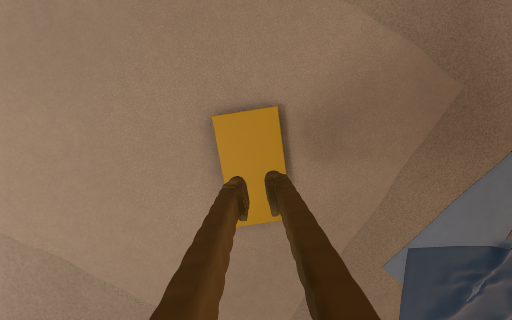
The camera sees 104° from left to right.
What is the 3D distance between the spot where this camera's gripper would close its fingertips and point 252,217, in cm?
18.1

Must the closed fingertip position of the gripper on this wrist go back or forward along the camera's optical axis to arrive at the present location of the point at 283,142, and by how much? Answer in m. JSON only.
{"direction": "forward", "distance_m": 0.160}

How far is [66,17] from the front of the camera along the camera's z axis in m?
0.35

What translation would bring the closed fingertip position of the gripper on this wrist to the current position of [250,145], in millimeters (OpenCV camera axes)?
(-11, -63, 138)

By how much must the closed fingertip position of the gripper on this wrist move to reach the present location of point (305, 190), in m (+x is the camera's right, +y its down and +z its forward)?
(0.100, 0.026, 0.178)

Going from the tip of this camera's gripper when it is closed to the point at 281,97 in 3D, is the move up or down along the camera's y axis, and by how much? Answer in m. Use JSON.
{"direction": "up", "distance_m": 0.154}

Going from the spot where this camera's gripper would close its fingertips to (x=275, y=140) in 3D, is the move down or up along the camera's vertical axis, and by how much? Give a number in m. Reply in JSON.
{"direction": "up", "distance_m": 0.072}

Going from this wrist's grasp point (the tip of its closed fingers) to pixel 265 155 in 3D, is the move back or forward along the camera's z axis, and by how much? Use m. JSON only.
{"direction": "forward", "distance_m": 0.142}

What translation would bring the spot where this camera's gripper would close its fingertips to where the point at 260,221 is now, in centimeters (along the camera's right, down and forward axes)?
(0.8, 8.5, 16.6)

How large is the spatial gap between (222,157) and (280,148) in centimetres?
10.9

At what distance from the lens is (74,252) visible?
0.43 metres

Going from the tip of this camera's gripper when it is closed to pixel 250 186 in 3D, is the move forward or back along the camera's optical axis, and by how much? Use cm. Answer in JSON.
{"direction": "forward", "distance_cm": 15.2}

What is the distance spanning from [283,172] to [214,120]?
159mm

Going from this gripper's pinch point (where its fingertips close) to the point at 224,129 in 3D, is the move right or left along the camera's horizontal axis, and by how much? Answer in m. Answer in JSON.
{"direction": "left", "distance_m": 0.058}

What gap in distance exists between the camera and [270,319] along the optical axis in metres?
0.47

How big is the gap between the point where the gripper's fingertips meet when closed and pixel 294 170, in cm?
18.7

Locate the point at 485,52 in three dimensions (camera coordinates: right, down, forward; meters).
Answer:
(0.418, -0.196, 0.365)

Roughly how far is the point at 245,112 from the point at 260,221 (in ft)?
0.69

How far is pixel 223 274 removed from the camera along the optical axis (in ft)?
0.38

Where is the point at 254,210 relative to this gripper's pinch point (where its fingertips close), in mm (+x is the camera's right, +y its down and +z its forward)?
(-4, 62, 161)
